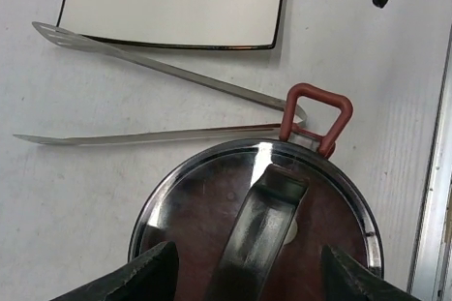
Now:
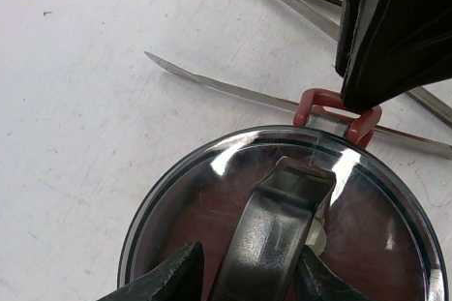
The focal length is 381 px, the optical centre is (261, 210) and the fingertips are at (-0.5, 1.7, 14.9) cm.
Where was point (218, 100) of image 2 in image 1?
[93, 153]
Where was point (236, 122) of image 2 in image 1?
[115, 165]
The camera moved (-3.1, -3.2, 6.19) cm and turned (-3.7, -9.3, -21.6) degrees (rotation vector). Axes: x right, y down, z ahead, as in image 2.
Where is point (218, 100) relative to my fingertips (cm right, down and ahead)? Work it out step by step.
Same point in image 1: (93, 153)
Lens distortion: small
Without the rotation = (93, 153) rotated by (3.7, 9.3, 21.6) degrees = (195, 87)
Parallax in x = 195 − 218 = -23 px
Pixels from centre = 195 − 261 = -66 px
Depth = (focal length × move right − pixels from centre × move ahead) / parallax = (381 × (-3.1) − (-66) × 6.19) / (-23) = (-1181.1 − (-408.54)) / (-23) = -772.56 / (-23) = 33.6 cm
Right of the camera = (x − centre x) × depth / focal length = (218 − 261) × 33.6 / 381 = -3.8 cm
Down from the camera = (y − centre y) × depth / focal length = (100 − 210) × 33.6 / 381 = -9.7 cm
Offset = (right, down, depth) − fingertips = (-3.8, -9.7, 33.6) − (-0.5, 1.7, 14.9) = (-3.3, -11.4, 18.7) cm
Is that point where the fingertips would close? no
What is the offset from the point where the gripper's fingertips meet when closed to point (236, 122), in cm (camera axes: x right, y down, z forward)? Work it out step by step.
Same point in image 1: (115, 165)
Lens distortion: small
Without the rotation = (115, 165) rotated by (3.7, 9.3, 21.6) degrees = (210, 105)
Parallax in x = 210 − 236 = -26 px
Pixels from centre = 210 − 261 = -51 px
Depth = (focal length × move right − pixels from centre × move ahead) / parallax = (381 × (-3.1) − (-51) × 6.19) / (-26) = (-1181.1 − (-315.69)) / (-26) = -865.41 / (-26) = 33.3 cm
Right of the camera = (x − centre x) × depth / focal length = (236 − 261) × 33.3 / 381 = -2.2 cm
Down from the camera = (y − centre y) × depth / focal length = (122 − 210) × 33.3 / 381 = -7.7 cm
Offset = (right, down, depth) − fingertips = (-2.2, -7.7, 33.3) − (-0.5, 1.7, 14.9) = (-1.7, -9.4, 18.4) cm
Is that point where the fingertips would close? no
